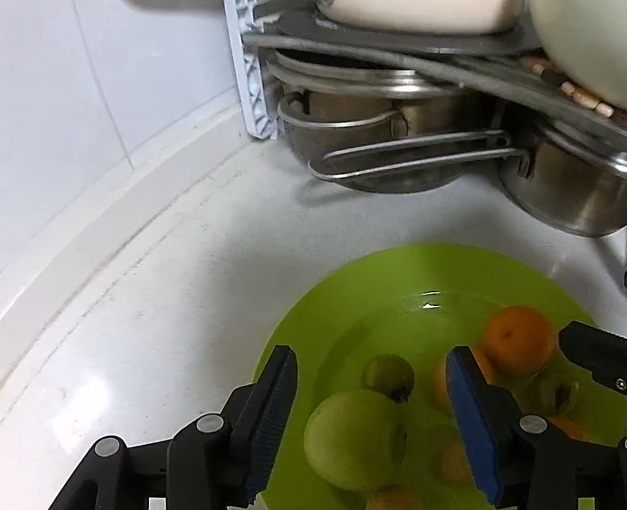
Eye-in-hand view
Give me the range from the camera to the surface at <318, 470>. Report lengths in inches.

Somewhere near 5.8 inches.

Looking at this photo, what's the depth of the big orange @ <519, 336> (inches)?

6.7 inches.

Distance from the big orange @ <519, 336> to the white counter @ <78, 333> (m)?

That's roughly 0.313 metres.

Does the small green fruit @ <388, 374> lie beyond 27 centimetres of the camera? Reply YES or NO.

NO

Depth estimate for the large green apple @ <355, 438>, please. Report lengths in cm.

It's about 14.0 centimetres away.

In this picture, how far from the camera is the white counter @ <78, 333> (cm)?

Approximately 24.9 centimetres.

